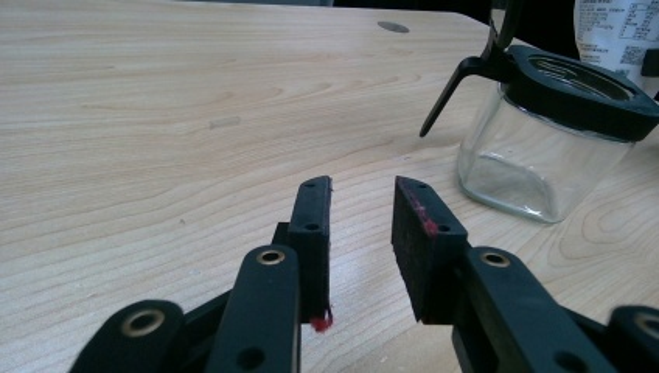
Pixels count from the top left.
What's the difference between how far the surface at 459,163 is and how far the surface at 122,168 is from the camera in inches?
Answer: Roughly 1.9 in.
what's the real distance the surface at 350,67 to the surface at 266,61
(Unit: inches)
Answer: roughly 3.4 in
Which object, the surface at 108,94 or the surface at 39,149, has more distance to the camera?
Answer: The surface at 108,94 is the farther one.
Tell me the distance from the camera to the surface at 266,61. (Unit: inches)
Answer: Its depth is about 12.7 in.
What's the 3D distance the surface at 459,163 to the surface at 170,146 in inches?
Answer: My estimate is 7.4 in.
